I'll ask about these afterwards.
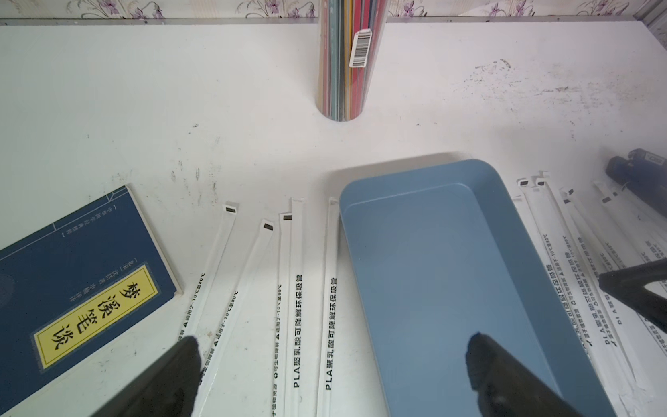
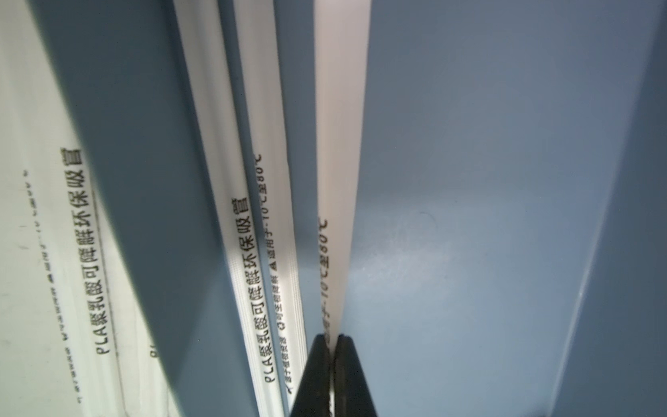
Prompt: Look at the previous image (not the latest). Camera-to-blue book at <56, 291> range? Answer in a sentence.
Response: I'd say 24.9cm.

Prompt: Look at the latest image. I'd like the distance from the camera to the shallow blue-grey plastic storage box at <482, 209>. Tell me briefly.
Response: Depth: 11.4cm.

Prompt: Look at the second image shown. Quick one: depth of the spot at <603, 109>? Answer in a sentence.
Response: That's 10.0cm.

